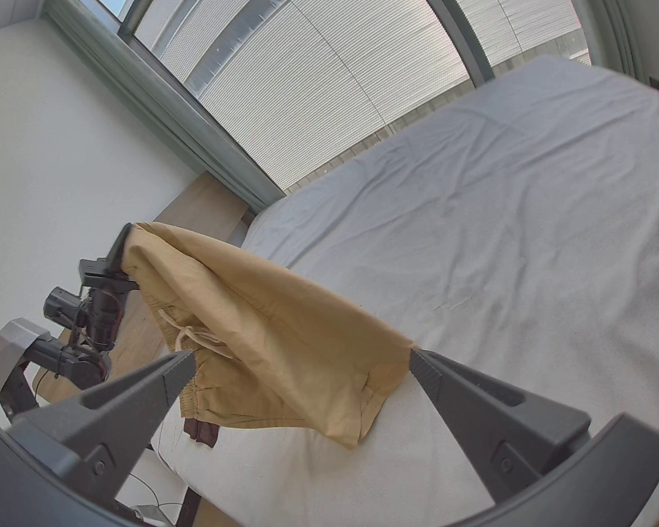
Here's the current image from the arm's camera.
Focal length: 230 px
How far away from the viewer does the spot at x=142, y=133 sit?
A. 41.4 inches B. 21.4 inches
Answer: A
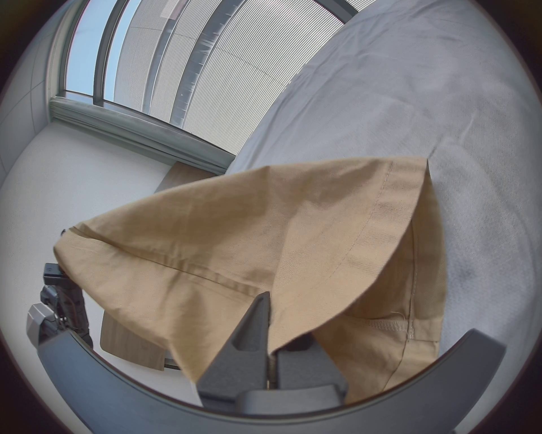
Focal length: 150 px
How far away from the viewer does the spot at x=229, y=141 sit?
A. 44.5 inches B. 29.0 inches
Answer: A
